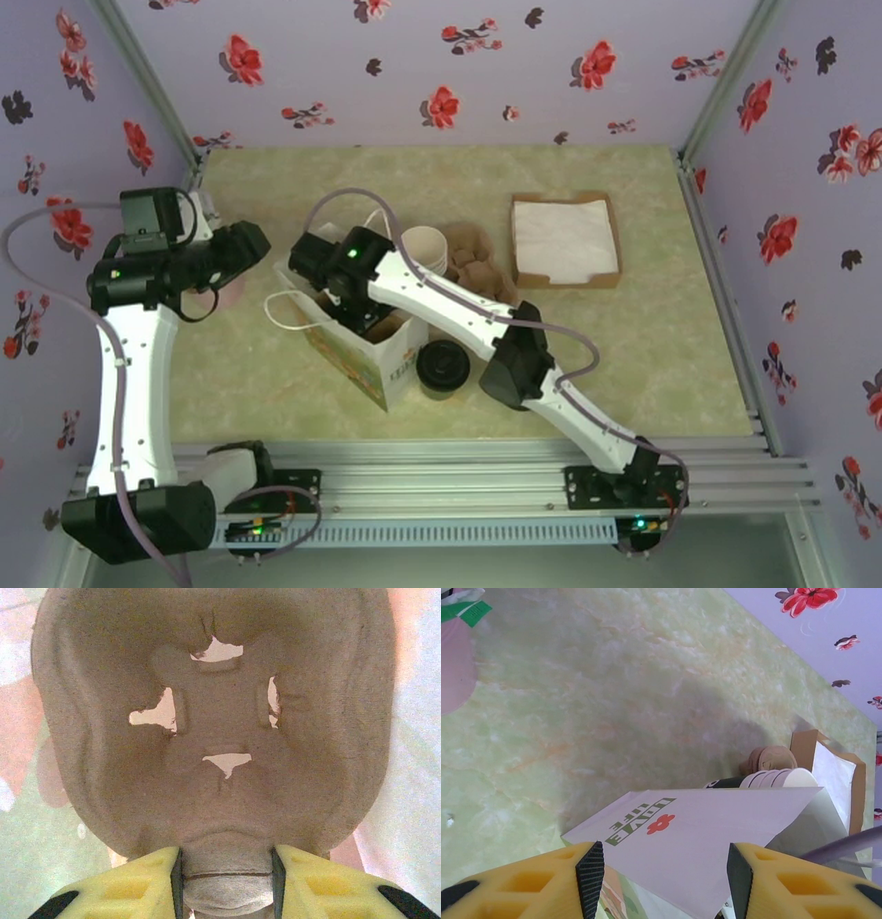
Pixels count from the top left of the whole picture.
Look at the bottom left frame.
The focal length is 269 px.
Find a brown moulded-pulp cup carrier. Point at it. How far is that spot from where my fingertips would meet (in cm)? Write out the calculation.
Where the fingertips would meet: pixel (227, 859), depth ~ 9.3 cm
Brown moulded-pulp cup carrier: pixel (214, 719), depth ~ 11.4 cm
Forward = object depth - fingertip depth = 11.4 - 9.3 = 2.1 cm
Right of the fingertips ~ -0.5 cm
Down from the fingertips ~ -5.1 cm
Total distance = sqrt(forward**2 + right**2 + down**2) = sqrt(2.1**2 + (-0.5)**2 + (-5.1)**2) = 5.5 cm
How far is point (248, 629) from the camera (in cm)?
9.8
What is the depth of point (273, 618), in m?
0.090
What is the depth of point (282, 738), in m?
0.113
